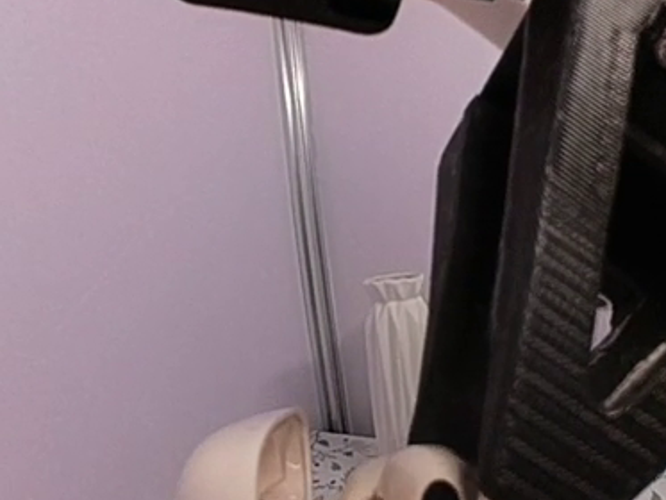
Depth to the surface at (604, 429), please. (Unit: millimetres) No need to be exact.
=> That's 59 millimetres.
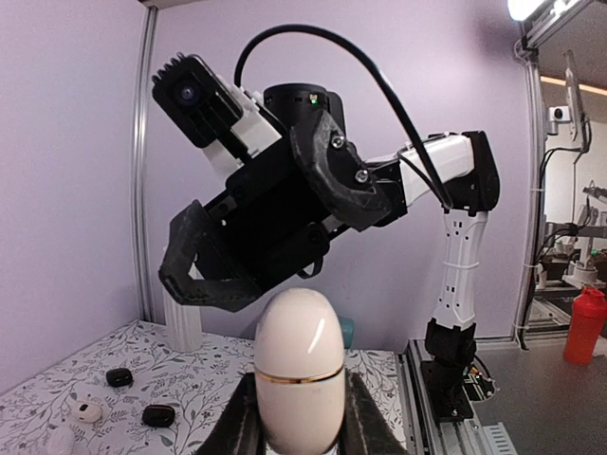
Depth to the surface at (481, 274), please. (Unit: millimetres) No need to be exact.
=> That's 689 millimetres.
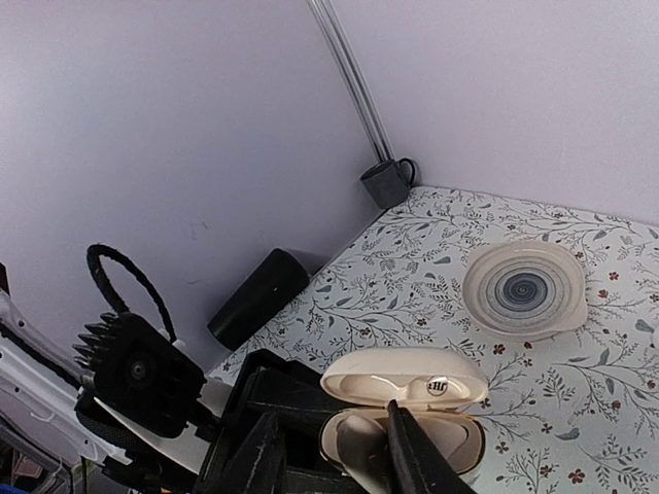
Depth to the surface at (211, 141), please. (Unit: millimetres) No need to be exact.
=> That's 594 millimetres.
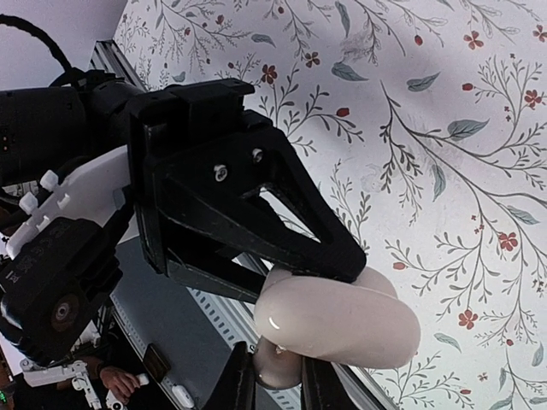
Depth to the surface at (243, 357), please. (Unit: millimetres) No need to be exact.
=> That's 78 millimetres.
